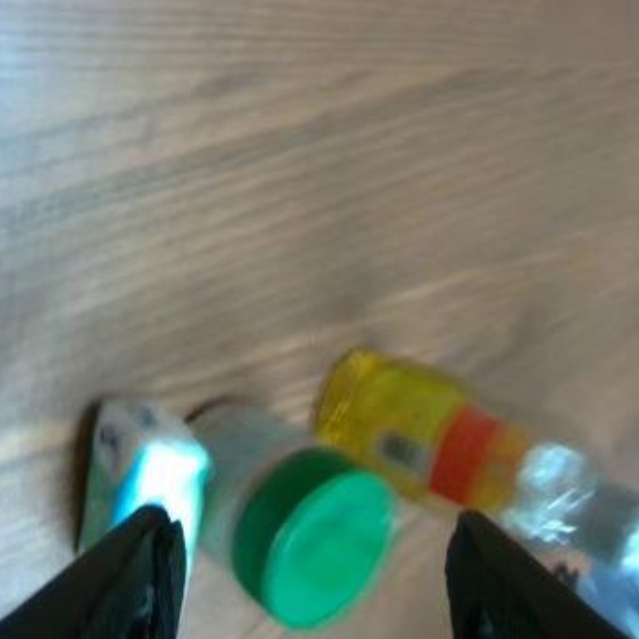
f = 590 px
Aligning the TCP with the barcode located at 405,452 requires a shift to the right.
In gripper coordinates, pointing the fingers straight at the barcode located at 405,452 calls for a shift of 46 millimetres to the right and 102 millimetres down.
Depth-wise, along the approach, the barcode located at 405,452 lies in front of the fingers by 152 millimetres.
